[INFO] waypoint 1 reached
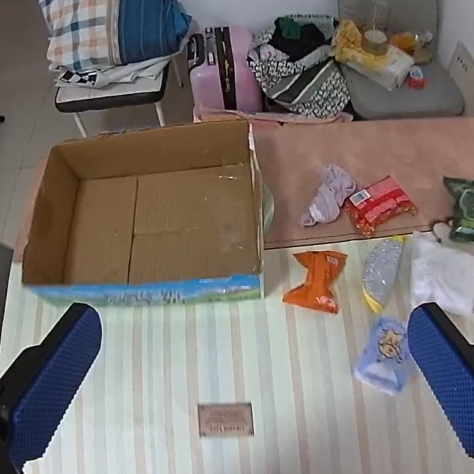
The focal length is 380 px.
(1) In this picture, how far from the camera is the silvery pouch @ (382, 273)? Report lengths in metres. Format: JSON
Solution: {"value_m": 0.508}
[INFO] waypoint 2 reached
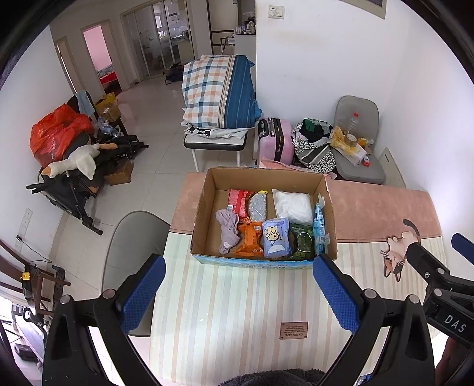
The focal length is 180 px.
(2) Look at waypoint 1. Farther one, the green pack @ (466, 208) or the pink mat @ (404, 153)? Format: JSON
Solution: {"value": "pink mat"}
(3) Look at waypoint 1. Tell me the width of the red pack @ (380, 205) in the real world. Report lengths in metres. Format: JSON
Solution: {"value_m": 0.062}
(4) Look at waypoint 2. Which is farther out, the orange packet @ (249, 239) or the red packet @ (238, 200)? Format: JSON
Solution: {"value": "red packet"}
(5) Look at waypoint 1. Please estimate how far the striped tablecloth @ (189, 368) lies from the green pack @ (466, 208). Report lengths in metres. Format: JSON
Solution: {"value_m": 0.496}
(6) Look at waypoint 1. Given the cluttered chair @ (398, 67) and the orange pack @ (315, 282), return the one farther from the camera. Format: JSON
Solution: {"value": "cluttered chair"}
